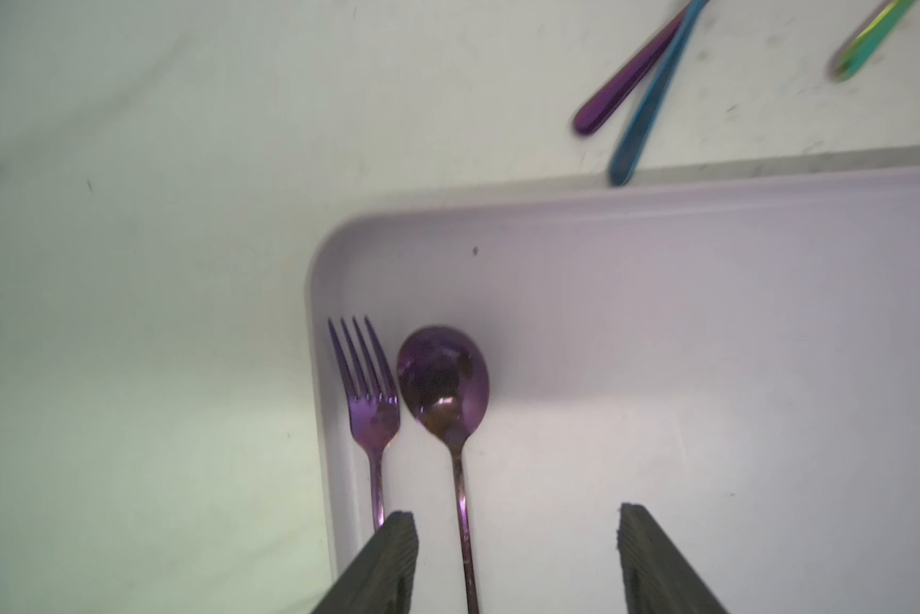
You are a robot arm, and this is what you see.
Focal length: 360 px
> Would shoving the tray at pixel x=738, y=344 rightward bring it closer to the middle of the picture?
no
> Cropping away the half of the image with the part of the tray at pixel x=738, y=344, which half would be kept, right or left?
left
